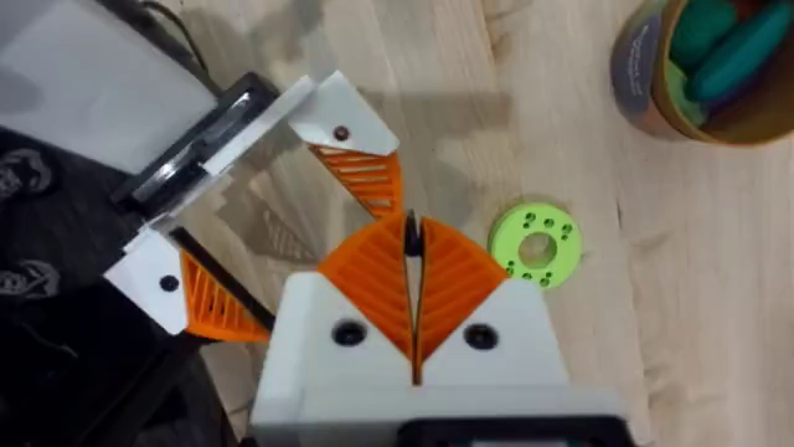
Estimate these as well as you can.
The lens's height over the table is 0.431 m.
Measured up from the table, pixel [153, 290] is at 0.187 m.
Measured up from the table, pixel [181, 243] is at 0.178 m.
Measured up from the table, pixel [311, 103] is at 0.180 m.
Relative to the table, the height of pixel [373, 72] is 0.000 m.
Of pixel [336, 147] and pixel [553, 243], pixel [336, 147] is higher.
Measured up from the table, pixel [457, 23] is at 0.000 m.
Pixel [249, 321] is 0.178 m above the table.
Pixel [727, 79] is 0.049 m above the table.
